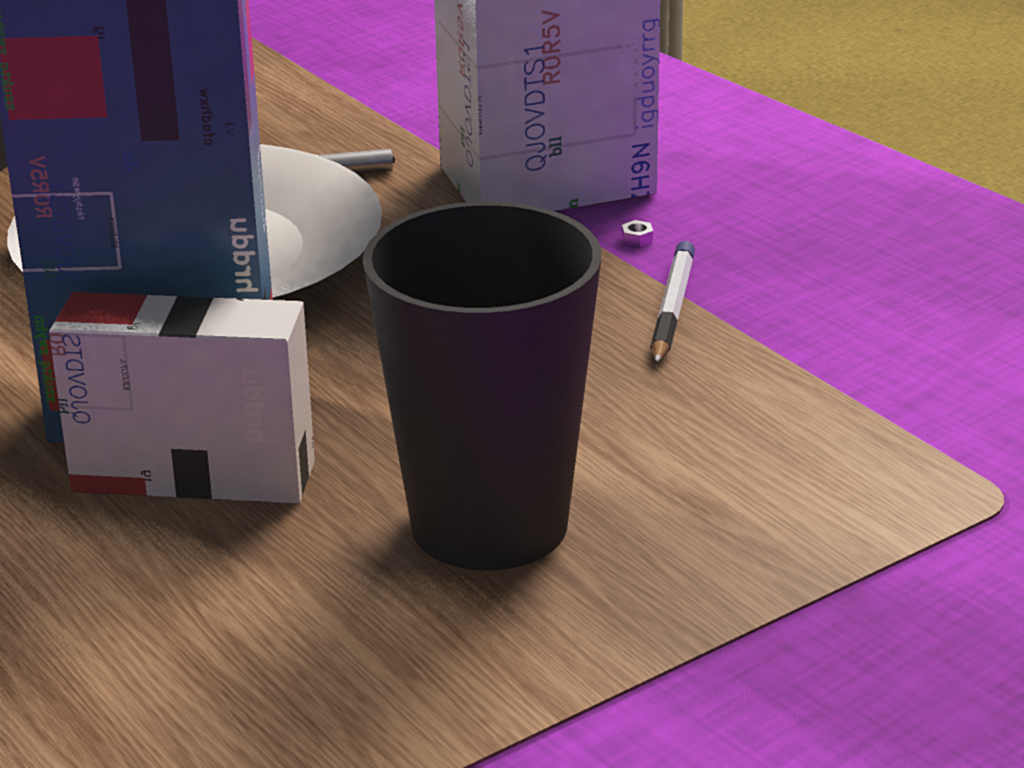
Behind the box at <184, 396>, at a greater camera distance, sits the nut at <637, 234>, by 19.1 cm.
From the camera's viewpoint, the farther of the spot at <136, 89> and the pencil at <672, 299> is the pencil at <672, 299>.
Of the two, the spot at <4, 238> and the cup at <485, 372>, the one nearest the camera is the cup at <485, 372>.
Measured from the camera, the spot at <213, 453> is 85.1 cm away.
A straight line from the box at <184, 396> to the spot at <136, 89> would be 11.2 cm long.
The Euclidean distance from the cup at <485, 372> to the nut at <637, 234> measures 27.8 cm.
